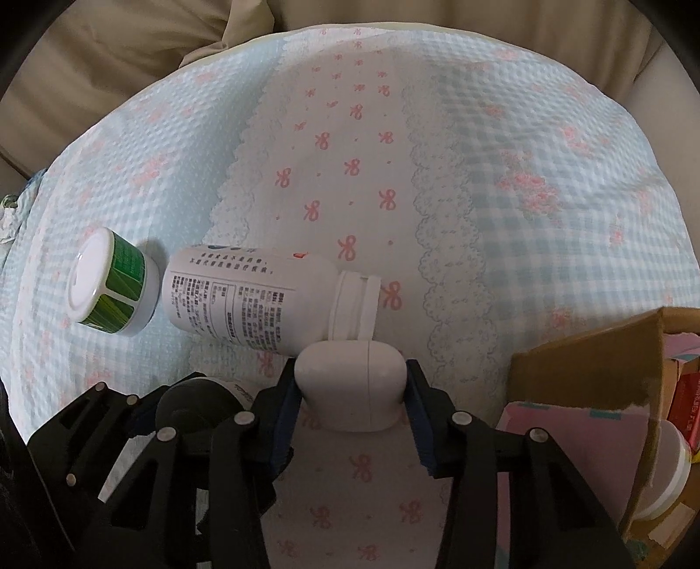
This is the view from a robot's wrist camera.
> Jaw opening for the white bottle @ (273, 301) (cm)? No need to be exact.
Approximately 4 cm.
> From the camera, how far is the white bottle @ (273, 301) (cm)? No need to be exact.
Depth: 10 cm.
